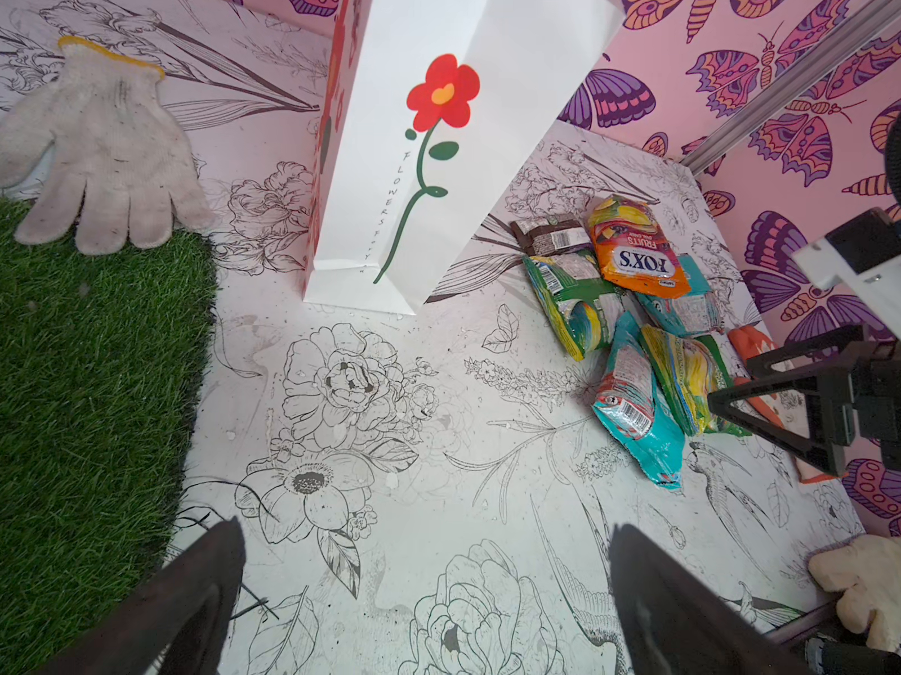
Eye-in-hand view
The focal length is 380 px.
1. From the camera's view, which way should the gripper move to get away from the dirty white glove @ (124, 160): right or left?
right
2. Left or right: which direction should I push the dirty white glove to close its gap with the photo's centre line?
right
